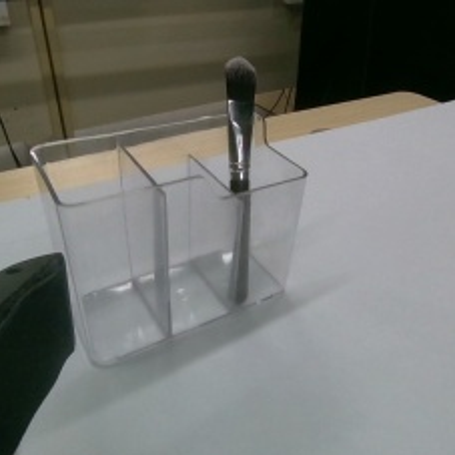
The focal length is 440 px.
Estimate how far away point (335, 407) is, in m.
0.217
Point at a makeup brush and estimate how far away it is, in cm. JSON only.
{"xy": [241, 75], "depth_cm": 24.5}
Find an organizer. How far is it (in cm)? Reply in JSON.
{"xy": [149, 217], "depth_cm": 18.9}
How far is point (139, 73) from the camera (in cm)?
148.3
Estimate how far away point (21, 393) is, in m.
0.071
